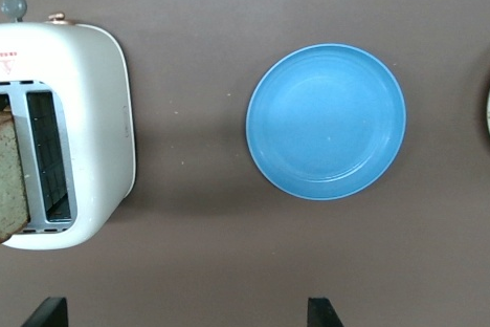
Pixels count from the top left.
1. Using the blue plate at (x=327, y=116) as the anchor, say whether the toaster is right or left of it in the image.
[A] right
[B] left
B
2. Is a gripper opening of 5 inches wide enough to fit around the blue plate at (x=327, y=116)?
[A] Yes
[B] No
B
